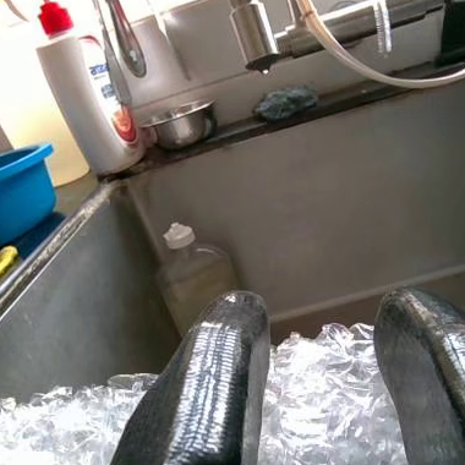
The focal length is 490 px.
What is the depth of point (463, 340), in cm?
7.1
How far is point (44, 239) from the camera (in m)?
0.375
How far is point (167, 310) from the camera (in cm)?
52.0
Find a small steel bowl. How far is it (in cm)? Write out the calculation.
Location: (184, 125)
Opposite edges: (155, 136), (214, 115)
Size in pixels = √((214 - 155)² + (136 - 115)²) = 63 px
Real size ≈ 6.6 cm
Distance = focal length × real size / size in pixels = 490 × 6.6 / 63 = 51.3 cm
